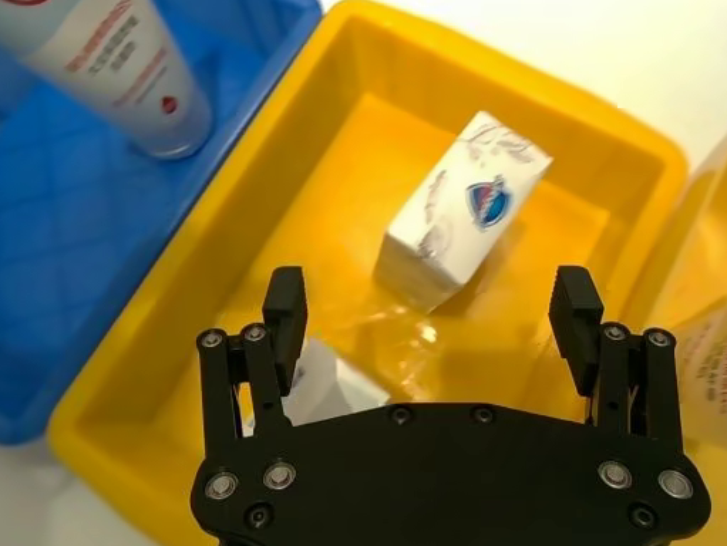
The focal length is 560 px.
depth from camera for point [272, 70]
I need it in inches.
About 10.3 inches
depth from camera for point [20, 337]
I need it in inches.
About 11.9 inches
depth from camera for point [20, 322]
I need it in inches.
About 12.0 inches
